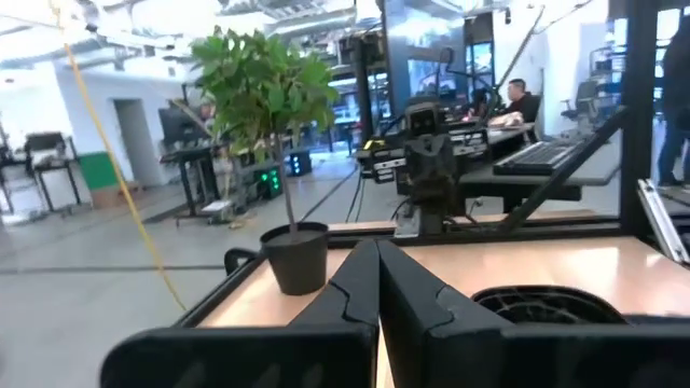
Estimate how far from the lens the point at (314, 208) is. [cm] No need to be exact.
383 cm

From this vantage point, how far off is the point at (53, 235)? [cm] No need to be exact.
482 cm

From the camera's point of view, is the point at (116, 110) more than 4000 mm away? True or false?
true

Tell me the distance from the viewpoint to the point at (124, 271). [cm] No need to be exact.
323 cm

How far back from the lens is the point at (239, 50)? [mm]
498 mm

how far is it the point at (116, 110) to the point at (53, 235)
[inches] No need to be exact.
83 in

